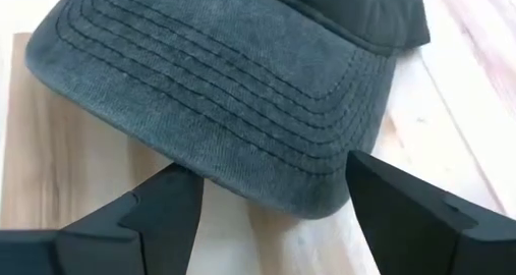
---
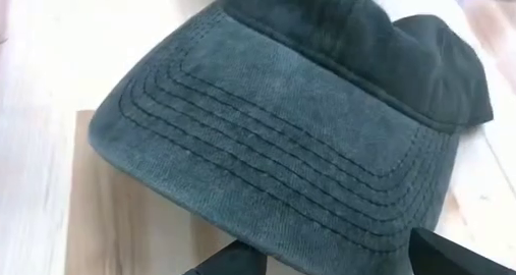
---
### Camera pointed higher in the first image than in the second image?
no

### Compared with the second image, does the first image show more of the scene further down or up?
down

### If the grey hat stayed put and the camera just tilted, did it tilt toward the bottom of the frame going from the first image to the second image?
no

